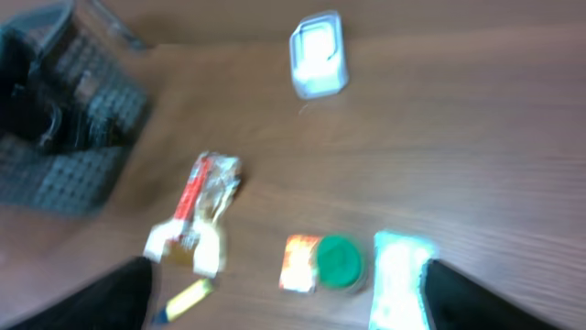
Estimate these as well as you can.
### Which one is less deep in the scene, the yellow highlighter or the lid at x=339, y=256?
The lid

### What would you say the width of the lid at x=339, y=256 is? In inches, please.
2.2 inches

